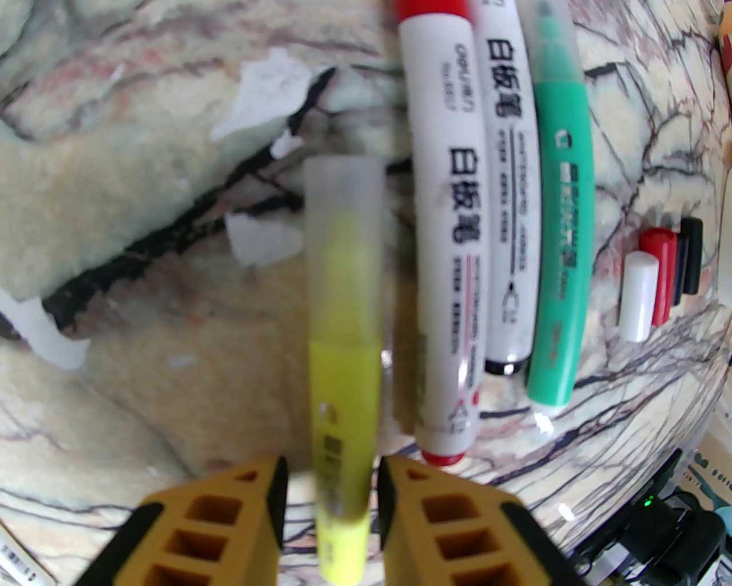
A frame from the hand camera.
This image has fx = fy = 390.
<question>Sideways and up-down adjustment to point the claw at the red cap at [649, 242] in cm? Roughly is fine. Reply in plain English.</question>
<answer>Move 13 cm to the right and 5 cm up.</answer>
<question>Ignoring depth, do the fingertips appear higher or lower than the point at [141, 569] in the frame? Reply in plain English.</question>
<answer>In the frame, the fingertips appear higher than the point at [141, 569].</answer>
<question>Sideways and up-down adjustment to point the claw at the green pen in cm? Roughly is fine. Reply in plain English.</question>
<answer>Move 6 cm to the right and 10 cm up.</answer>
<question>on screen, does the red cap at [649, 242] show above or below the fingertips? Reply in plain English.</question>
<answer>The red cap at [649, 242] appears above the fingertips in the picture.</answer>
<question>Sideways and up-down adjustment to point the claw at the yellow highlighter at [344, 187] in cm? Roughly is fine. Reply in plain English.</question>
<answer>Move 1 cm to the right and 7 cm up.</answer>
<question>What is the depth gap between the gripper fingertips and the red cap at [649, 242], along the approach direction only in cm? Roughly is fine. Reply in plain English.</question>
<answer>Roughly 3 cm ahead of the tips.</answer>
